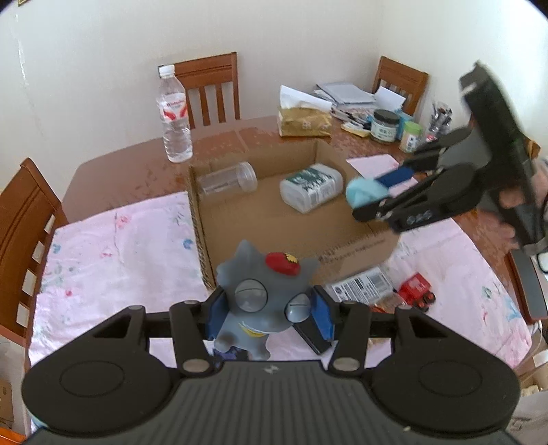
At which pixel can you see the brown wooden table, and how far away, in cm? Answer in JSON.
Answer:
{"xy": [113, 175], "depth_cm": 52.7}

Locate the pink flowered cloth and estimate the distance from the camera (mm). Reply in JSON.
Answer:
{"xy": [113, 246], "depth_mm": 368}

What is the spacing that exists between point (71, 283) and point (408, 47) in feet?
5.73

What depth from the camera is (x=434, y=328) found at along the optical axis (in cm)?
7.4

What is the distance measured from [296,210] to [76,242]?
406mm

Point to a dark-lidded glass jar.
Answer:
(385,127)

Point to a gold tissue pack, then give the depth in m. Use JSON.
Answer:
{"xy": [305, 122], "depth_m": 0.588}

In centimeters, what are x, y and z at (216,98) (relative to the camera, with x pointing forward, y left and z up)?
(115.5, 27.7, 66.9)

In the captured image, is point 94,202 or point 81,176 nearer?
point 94,202

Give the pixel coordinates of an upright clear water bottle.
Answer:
[174,116]

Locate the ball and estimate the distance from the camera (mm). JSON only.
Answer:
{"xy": [365, 193], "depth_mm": 251}

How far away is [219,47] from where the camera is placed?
1.01 m

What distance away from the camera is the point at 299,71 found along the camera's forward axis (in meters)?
1.24

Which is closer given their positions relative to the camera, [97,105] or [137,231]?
[137,231]

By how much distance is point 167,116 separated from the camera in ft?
1.51

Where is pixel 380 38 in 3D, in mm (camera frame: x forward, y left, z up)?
(1187, -709, 1242)

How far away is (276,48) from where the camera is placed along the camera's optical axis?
1.11 metres

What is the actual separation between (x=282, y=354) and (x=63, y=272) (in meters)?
0.38

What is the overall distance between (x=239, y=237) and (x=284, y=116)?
373mm

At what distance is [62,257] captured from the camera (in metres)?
0.35

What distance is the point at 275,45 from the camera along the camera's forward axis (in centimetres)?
109.4

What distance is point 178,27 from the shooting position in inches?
34.09

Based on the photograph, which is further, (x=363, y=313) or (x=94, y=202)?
(x=94, y=202)
